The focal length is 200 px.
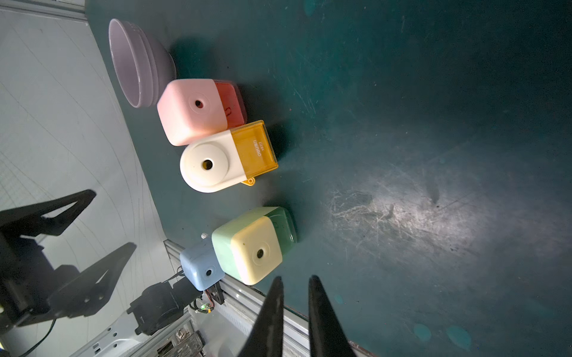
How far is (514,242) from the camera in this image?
4.90 inches

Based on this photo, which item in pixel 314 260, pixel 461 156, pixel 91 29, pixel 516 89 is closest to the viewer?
pixel 516 89

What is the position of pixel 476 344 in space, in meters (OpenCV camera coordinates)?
(0.142, 0.121, 0.153)

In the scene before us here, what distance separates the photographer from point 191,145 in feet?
0.585

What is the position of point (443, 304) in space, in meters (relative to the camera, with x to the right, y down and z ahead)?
(0.123, 0.097, 0.161)

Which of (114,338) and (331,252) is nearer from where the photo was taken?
(331,252)

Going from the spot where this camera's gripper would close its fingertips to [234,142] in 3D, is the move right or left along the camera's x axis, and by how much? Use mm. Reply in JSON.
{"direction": "left", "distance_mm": 52}

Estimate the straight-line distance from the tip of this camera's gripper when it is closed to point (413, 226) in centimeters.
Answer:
11.9

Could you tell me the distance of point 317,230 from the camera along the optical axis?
0.748 feet

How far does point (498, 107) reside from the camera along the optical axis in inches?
4.51

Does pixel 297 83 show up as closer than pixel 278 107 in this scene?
Yes

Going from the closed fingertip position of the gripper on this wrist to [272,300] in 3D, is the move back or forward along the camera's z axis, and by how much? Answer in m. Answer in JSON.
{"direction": "back", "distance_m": 0.018}

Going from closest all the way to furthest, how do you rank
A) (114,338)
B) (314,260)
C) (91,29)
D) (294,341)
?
(314,260) → (294,341) → (114,338) → (91,29)

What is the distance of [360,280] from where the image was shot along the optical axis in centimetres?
20.8

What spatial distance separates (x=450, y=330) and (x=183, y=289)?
1.737ft

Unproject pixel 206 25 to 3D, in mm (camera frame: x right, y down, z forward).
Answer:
(-110, -184, 263)

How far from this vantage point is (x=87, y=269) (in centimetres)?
24.5

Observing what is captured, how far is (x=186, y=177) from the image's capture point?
17.6cm

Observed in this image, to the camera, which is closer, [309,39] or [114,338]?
[309,39]

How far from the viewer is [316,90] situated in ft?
0.607

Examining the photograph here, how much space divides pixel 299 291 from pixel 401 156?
21.9 centimetres

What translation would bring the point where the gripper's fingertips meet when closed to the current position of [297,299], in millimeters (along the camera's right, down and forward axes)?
(10, 116, 192)

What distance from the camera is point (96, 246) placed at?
0.639 m

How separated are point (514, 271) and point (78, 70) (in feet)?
3.317

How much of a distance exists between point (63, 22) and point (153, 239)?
692 millimetres

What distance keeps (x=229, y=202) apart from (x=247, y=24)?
0.791 ft

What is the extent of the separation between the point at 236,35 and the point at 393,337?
1.139 ft
